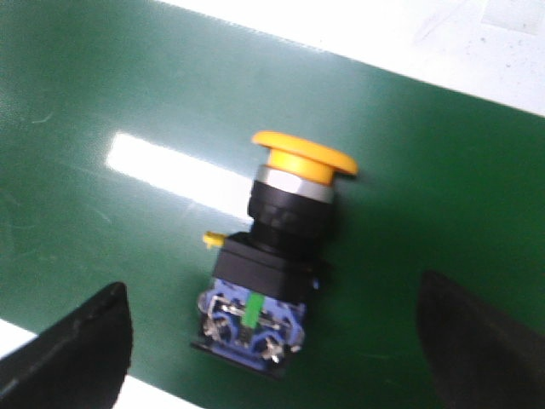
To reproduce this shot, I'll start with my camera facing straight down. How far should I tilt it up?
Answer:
about 7 deg
